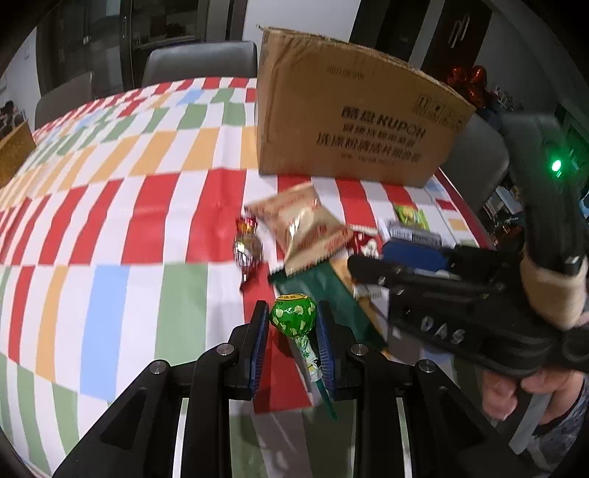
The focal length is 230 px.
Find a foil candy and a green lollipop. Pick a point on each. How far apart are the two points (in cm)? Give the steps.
Foil candy: pixel (247, 250), depth ≈ 16.0 cm
Green lollipop: pixel (293, 318), depth ≈ 10.8 cm
Difference in the image plane ≈ 4.6 cm
Depth difference = 16.0 - 10.8 = 5.2 cm
Total distance = √(difference in the image plane² + depth difference²) = √(4.6² + 5.2²) = 6.9 cm
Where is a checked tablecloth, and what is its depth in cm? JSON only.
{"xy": [110, 228], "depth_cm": 16.4}
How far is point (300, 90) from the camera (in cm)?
15.0
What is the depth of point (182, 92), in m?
0.37
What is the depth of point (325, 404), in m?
0.11
